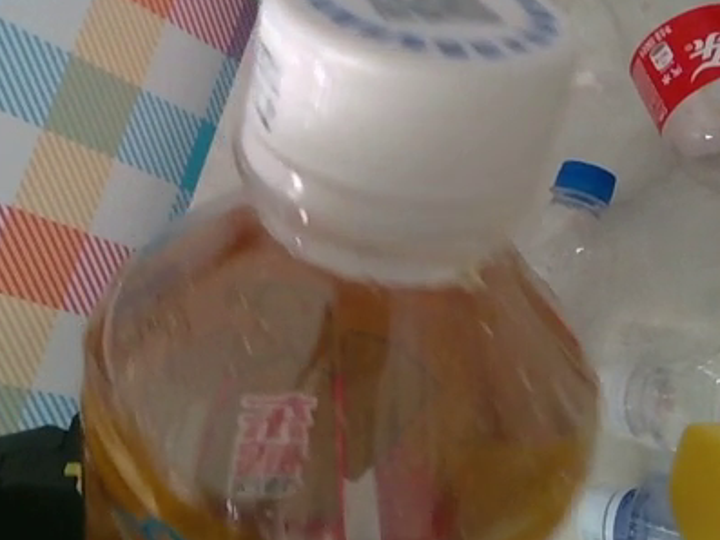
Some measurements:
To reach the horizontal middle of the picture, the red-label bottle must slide left.
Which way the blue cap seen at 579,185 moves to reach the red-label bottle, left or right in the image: right.
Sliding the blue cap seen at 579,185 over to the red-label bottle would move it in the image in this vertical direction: up.
